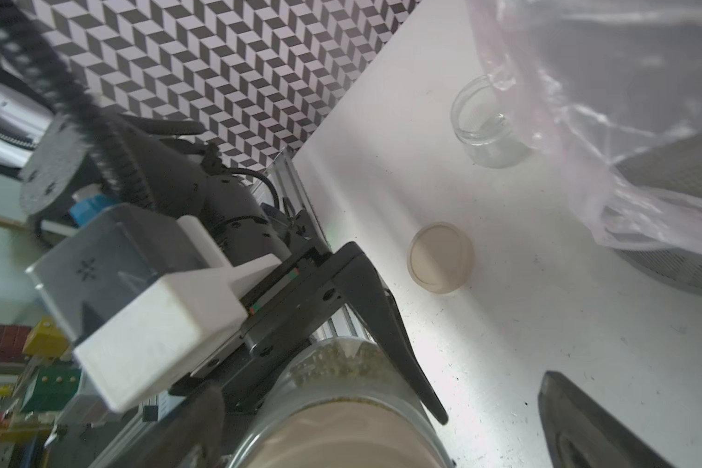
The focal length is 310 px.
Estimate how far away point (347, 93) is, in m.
0.63
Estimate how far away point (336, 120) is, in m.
0.61
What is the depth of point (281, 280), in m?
0.16
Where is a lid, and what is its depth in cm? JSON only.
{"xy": [442, 252], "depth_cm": 37.2}
